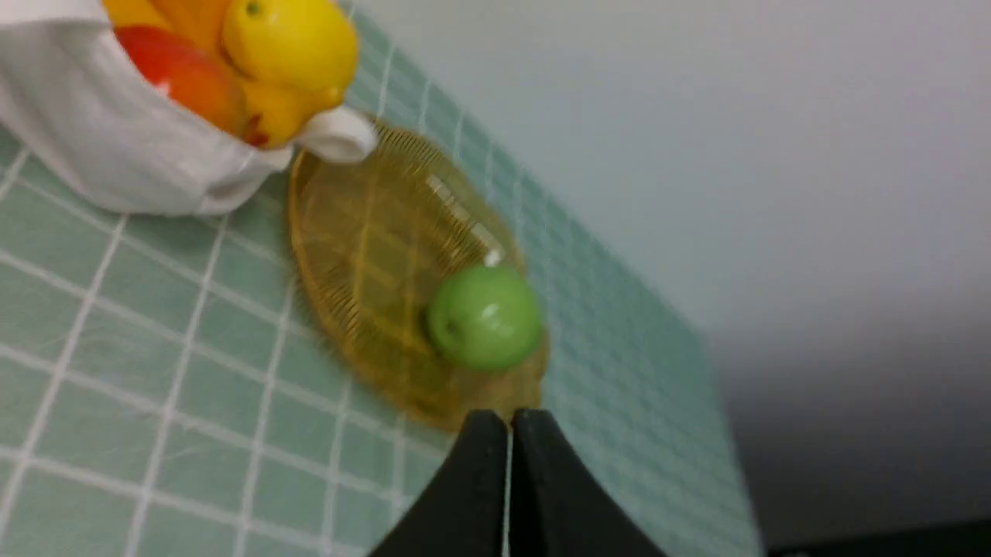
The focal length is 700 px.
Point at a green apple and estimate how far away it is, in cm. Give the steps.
Location: (485, 317)
Opposite edges: (429, 337), (538, 302)
Apparent size = sqrt((538 - 429)^2 + (337 - 302)^2) = 114 px
Real size ≈ 6.7 cm
Distance = focal length * real size / apparent size = 700 * 6.7 / 114 = 41.1 cm
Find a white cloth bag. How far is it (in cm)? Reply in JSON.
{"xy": [116, 147], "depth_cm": 27.2}
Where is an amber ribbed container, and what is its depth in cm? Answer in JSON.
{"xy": [364, 256], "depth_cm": 40.7}
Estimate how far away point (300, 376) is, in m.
0.345
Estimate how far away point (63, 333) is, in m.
0.273
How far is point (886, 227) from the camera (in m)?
0.726
